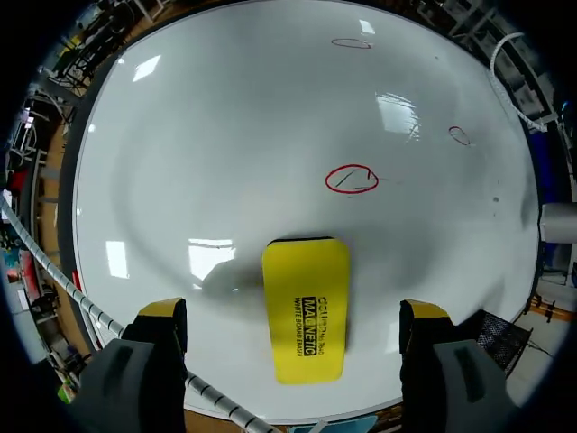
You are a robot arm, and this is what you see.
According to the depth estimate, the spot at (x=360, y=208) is 5.1 inches from the camera.
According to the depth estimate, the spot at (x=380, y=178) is 5.1 inches from the camera.
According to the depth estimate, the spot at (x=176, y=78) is 5.1 inches from the camera.
